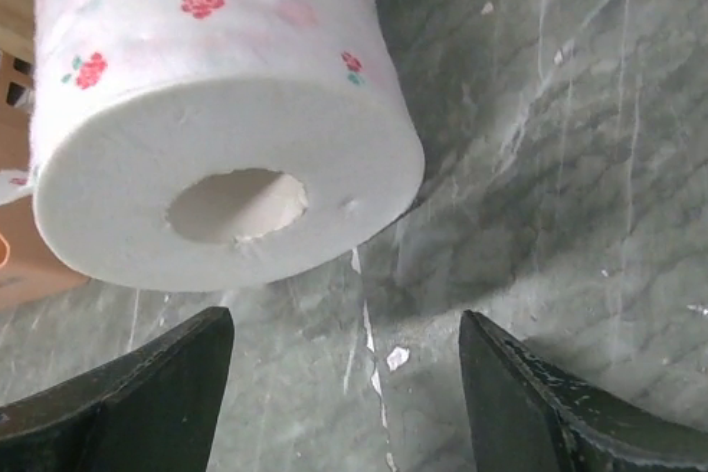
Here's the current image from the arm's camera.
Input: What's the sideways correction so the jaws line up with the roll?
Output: 1.3 inches to the left
